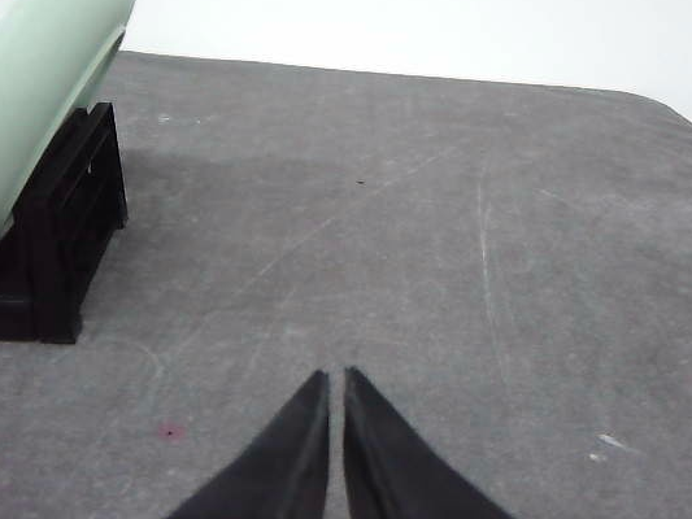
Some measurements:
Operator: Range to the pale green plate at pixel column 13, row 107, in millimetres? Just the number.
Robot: 202
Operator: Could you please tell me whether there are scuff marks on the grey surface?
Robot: Yes, there are.
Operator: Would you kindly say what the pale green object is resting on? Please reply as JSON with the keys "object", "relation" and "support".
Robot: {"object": "pale green object", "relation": "on", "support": "black rack"}
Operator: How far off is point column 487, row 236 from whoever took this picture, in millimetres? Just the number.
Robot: 403
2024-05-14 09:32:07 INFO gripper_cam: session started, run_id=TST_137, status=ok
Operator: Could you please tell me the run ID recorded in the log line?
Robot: The run ID recorded in the log line is TST_137.
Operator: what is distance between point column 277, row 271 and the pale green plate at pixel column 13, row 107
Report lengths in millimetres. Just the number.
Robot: 174
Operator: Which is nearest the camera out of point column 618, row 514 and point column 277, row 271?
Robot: point column 618, row 514
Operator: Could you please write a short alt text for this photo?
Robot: A gripper points down at a scuffed grey surface, with a pale green item resting on a black rack at the left edge.
